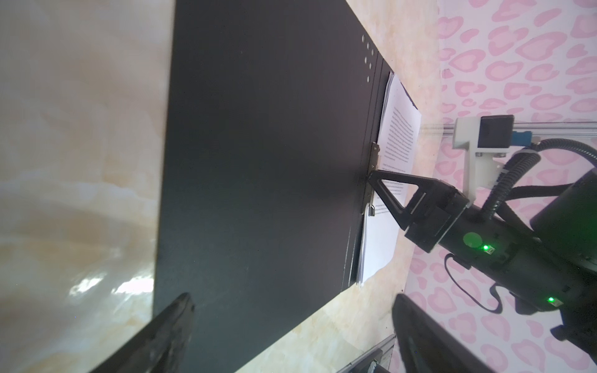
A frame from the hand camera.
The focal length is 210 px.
**Question:** Which object, the metal clip at (373, 162) or pixel (485, 298), has more distance to the camera?
**Answer:** pixel (485, 298)

**Question:** Please tell me the depth of pixel (65, 116) as seen from the camera.
**Answer:** 3.0 inches

**Question:** Estimate how far from the lens pixel (166, 112) is.
**Answer:** 4.0 inches

